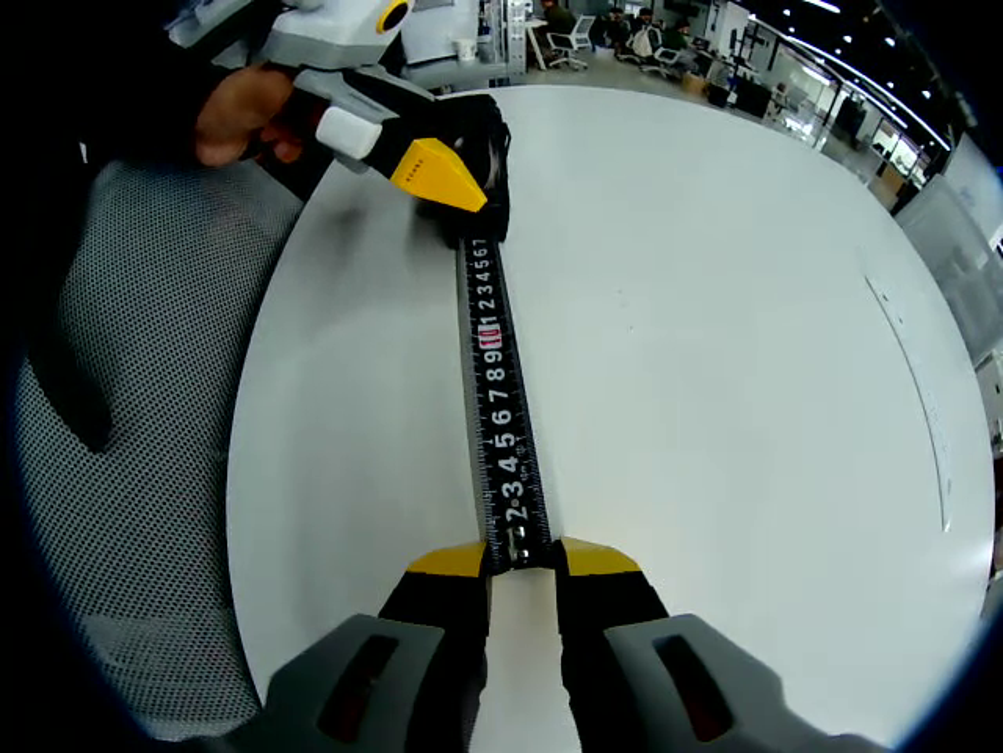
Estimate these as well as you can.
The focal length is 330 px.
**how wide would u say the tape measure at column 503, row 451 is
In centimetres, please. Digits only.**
2.3

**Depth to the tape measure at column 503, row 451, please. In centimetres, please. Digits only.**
12.3

